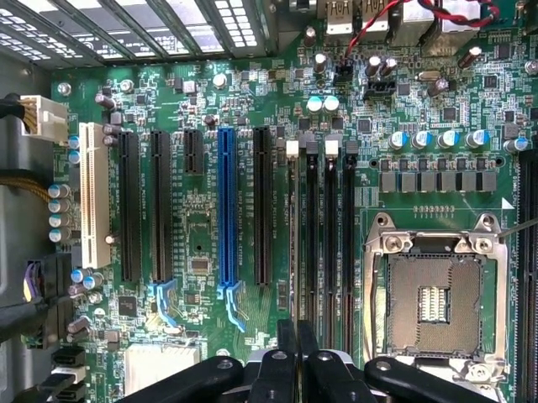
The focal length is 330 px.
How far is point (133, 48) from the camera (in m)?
0.18
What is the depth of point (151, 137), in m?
0.19
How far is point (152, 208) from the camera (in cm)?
20.2
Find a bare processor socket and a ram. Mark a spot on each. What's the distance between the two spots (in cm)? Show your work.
Bare processor socket: pixel (434, 294), depth ≈ 18.5 cm
Ram: pixel (292, 234), depth ≈ 19.1 cm
Offset across the image ≈ 8.6 cm
Depth offset = 19.1 − 18.5 = 0.6 cm
Total distance = √(offset across the image² + depth offset²) = √(8.6² + 0.6²) = 8.6 cm
